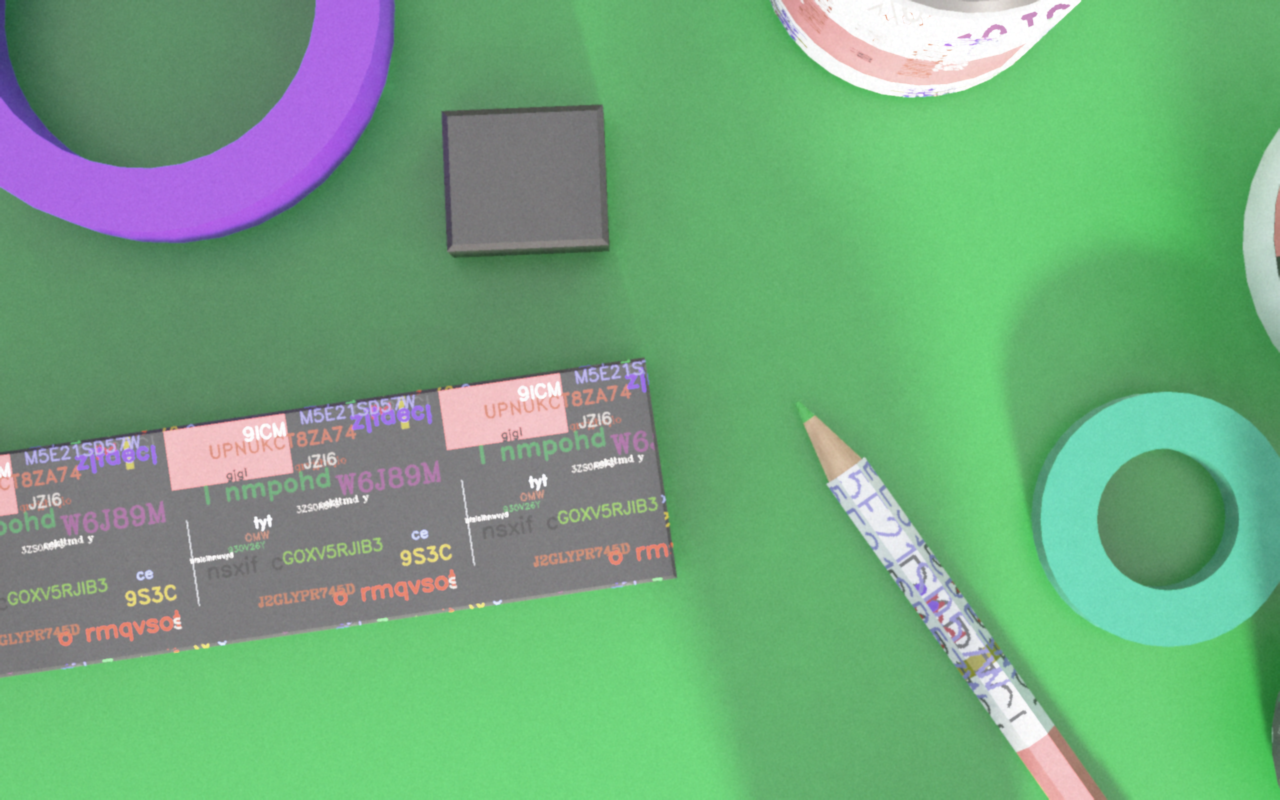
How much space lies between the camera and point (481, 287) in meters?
0.827

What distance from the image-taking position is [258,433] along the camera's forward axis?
2.587 feet

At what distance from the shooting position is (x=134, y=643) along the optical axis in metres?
0.788

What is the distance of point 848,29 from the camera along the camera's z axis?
738 mm

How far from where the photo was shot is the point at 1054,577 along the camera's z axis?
810 mm

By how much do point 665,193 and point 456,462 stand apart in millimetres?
86

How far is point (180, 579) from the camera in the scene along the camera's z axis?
788 millimetres

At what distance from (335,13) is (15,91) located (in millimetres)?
84

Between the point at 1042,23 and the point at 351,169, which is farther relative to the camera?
the point at 351,169

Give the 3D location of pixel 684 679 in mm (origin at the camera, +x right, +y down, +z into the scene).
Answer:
(10, 64, 827)

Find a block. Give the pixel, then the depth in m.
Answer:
(525,181), 0.794 m

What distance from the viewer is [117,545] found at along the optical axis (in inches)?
31.04

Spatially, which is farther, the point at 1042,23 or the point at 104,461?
the point at 104,461

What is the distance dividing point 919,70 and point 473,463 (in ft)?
0.426

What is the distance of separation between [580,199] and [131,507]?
0.392 feet

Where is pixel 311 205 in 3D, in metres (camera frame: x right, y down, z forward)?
(-0.075, -0.045, 0.827)

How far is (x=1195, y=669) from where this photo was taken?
0.827 meters
